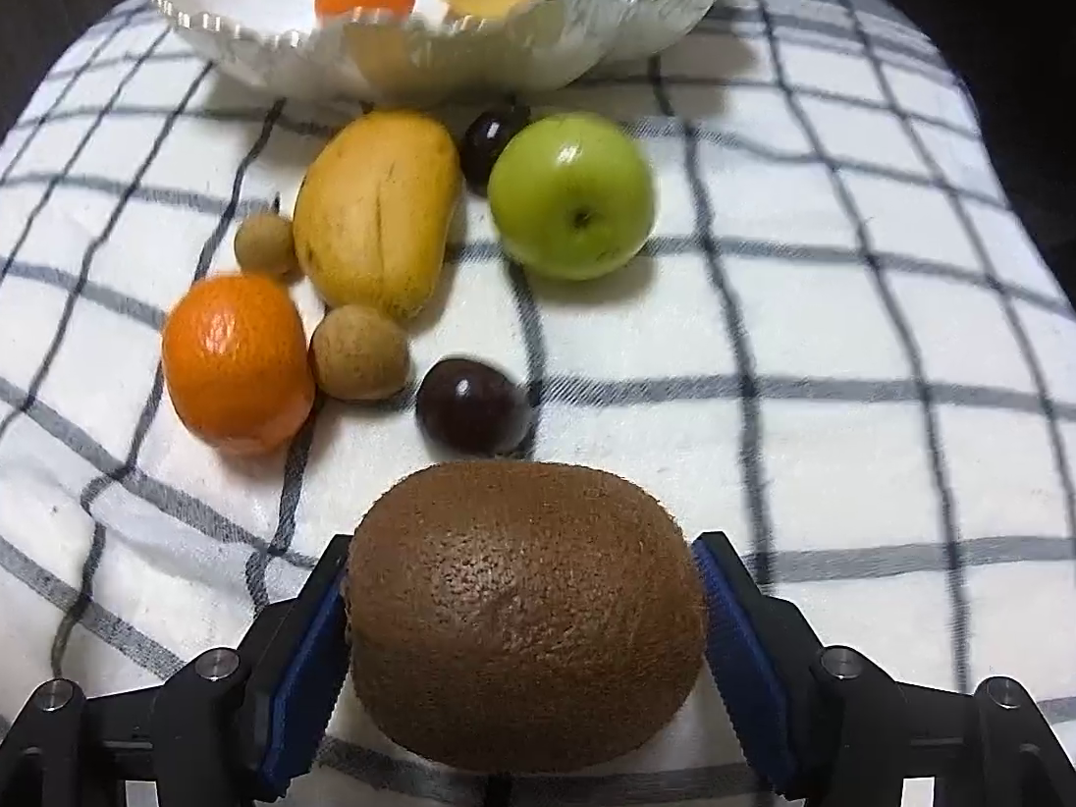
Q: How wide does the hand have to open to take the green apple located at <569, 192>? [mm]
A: Roughly 45 mm
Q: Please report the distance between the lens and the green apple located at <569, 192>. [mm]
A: Roughly 153 mm
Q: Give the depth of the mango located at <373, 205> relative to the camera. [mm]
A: Roughly 158 mm
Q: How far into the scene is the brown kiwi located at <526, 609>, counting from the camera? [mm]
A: Roughly 78 mm
